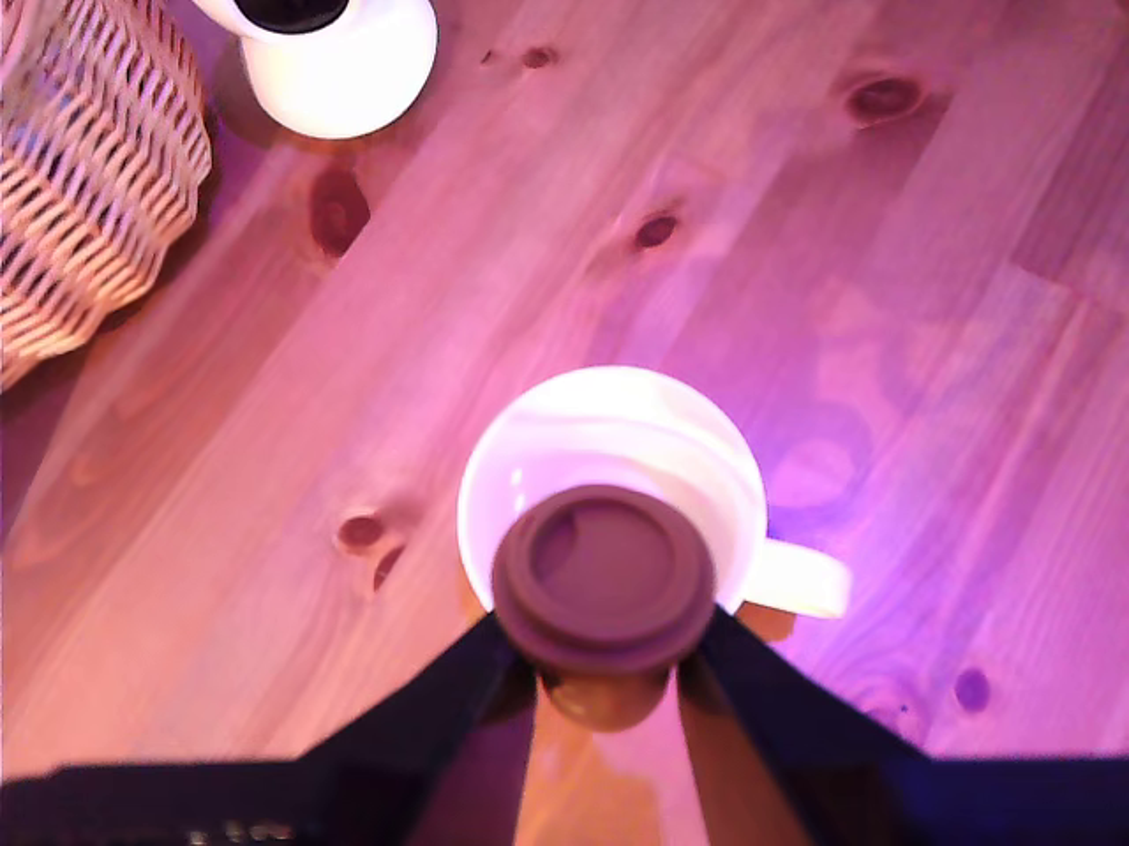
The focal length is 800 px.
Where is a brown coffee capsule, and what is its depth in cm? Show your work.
Position in the image: (605, 582)
Edges: (527, 656), (697, 534)
Span in the image = √((697 - 527)² + (656 - 534)²) = 209 px
Actual span ≈ 2.5 cm
Distance = focal length × actual span / span in the image = 800 × 2.5 / 209 = 9.6 cm
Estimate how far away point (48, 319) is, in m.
0.297
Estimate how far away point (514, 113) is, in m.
0.346
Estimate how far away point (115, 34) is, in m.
0.287
